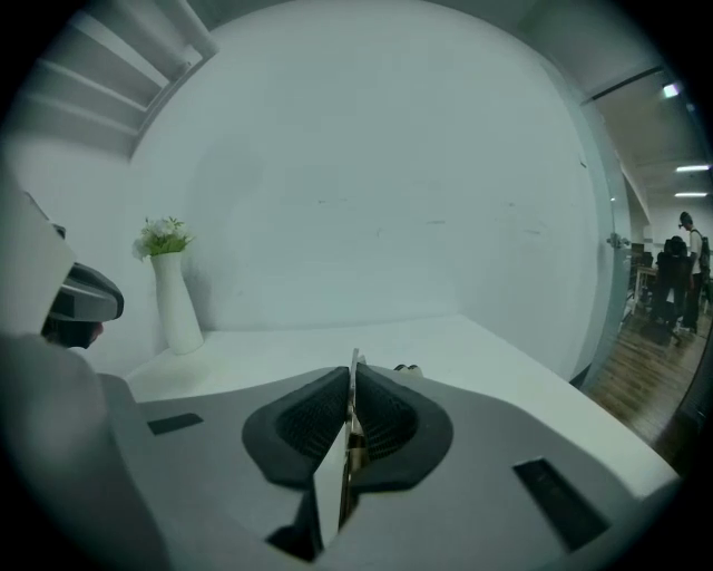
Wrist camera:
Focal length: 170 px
The camera sees the point at 341,331 at a depth of 40.2 cm.
The camera depth at the point at 236,175 is 36.0 cm.
From where the picture was taken, the point at 253,354 is about 31.3 cm away.
In the real scene, the point at 236,175 and the point at 341,331 are separated by 51.1 cm, point to point.
From where the picture was taken, the point at 259,157 is about 35.4 cm away.
